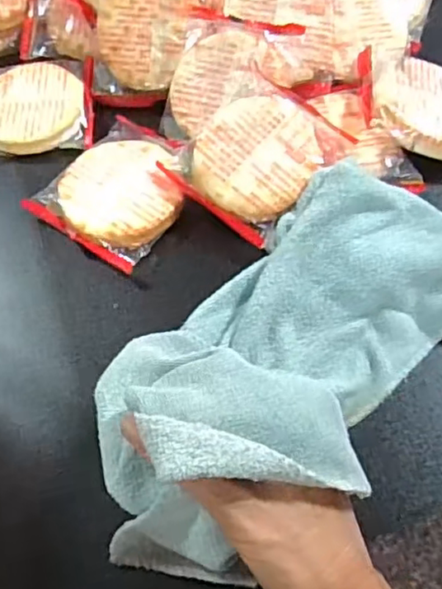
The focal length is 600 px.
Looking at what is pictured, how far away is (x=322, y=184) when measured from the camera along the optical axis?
1.183 feet

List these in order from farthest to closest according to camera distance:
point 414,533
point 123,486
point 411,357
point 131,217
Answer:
1. point 414,533
2. point 131,217
3. point 411,357
4. point 123,486

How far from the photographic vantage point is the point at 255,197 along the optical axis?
0.372m

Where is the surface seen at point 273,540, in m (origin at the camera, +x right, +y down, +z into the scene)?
(0.021, 0.100, 0.250)

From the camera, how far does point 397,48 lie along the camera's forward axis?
427 millimetres

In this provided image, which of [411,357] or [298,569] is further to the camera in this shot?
[411,357]

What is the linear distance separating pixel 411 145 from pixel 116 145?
0.197 m

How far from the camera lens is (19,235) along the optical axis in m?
0.401

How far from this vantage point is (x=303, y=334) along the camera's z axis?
34.6cm

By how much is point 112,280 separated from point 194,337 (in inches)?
3.09

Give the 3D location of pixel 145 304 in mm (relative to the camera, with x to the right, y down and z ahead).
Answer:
(-47, 6, 379)

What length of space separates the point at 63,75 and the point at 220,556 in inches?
13.60

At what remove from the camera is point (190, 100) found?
16.01 inches

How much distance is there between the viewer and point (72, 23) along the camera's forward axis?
451mm

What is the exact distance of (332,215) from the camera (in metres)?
0.347

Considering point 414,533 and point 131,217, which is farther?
point 414,533

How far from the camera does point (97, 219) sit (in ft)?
1.247

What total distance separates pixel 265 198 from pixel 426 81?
0.144m

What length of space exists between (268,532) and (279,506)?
0.011 meters

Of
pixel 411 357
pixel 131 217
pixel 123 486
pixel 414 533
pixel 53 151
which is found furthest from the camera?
pixel 414 533

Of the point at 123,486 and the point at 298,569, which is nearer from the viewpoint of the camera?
the point at 298,569

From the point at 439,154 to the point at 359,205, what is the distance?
87 mm

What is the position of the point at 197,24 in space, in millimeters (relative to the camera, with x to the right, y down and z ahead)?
(-16, -188, 409)
